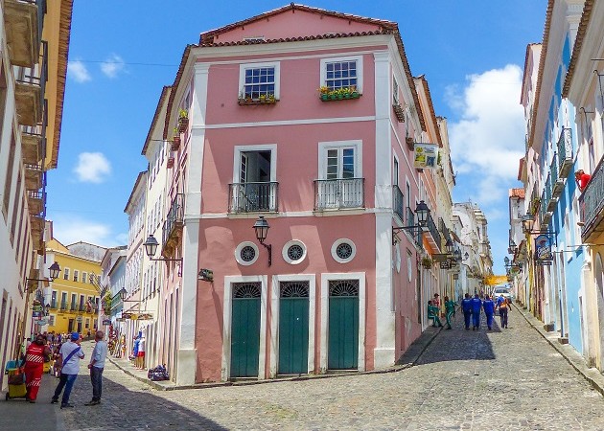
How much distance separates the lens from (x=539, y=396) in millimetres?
12812

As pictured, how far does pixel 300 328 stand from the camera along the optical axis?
18953 millimetres

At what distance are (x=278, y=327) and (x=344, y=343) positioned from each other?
6.18 feet

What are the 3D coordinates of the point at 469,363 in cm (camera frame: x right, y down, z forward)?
(425, 376, 1756)

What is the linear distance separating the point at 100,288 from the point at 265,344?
184ft

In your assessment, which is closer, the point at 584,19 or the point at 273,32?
the point at 584,19

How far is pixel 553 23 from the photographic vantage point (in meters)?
18.4

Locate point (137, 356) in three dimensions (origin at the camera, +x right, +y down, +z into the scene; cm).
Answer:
(-750, 645, 3153)

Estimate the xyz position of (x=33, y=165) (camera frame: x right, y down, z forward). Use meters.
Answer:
(-6.63, -1.24, 17.05)

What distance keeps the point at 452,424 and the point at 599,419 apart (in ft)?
7.57

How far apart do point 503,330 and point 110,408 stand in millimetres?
17094

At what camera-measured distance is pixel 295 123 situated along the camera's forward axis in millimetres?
20359

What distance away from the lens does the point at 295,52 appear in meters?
20.7

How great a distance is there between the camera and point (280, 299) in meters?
19.3

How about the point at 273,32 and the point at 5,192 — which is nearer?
the point at 5,192

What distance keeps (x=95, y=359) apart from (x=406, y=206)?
1170cm

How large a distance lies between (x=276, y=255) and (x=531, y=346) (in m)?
8.24

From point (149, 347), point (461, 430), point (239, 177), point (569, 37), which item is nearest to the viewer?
point (461, 430)

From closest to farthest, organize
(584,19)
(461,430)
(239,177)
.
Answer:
1. (461,430)
2. (584,19)
3. (239,177)

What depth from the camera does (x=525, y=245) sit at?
135 feet

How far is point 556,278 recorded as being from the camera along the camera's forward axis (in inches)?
906

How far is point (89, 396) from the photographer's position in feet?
58.8
